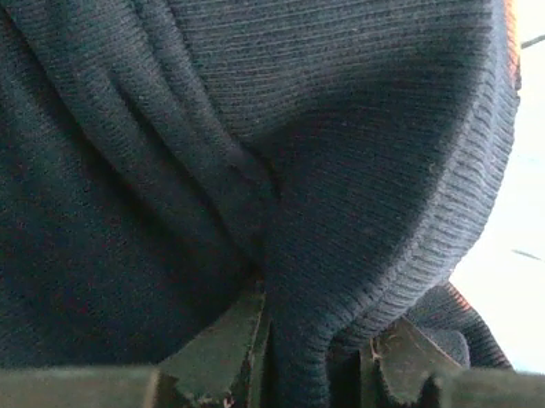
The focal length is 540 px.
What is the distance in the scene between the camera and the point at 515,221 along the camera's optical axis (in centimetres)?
30.9

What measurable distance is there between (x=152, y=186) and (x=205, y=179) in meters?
0.01

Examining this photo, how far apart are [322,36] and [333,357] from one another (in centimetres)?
5.8

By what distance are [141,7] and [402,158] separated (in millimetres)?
57

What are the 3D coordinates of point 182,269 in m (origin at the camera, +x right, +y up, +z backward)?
(-0.021, -0.016, -0.131)

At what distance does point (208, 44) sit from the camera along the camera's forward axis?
0.11 meters

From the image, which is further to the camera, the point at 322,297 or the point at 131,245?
the point at 131,245

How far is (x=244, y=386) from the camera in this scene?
0.07 meters

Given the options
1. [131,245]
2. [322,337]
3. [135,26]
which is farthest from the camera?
[131,245]

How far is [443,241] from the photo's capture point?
0.09 meters

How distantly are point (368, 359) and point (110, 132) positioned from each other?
0.07m

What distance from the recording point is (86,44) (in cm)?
10.8

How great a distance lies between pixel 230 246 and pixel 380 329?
1.90 inches

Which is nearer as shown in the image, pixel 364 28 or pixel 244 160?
pixel 364 28

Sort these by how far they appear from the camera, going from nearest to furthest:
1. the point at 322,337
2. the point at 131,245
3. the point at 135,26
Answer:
the point at 322,337 → the point at 135,26 → the point at 131,245

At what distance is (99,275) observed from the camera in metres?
0.13

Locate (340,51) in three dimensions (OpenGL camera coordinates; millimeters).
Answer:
(13, 29, -101)

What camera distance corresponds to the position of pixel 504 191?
30.1 cm

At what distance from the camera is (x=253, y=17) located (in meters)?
0.10

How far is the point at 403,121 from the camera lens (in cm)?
9.7

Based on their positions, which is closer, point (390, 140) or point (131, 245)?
point (390, 140)

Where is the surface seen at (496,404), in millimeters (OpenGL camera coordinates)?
(14, -13, -33)

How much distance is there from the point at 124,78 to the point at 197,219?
0.04 meters
